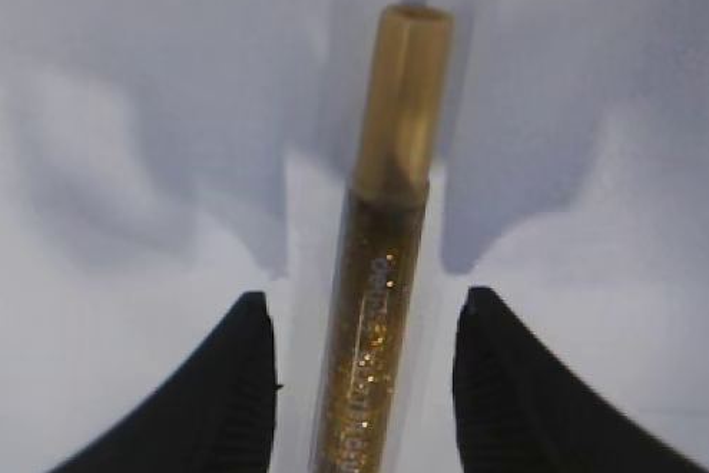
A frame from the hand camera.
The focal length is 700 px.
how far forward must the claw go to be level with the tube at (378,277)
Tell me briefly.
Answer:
Something like 0.6 cm.
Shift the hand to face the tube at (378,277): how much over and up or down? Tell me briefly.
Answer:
Just 0.3 cm right and 0.3 cm up.
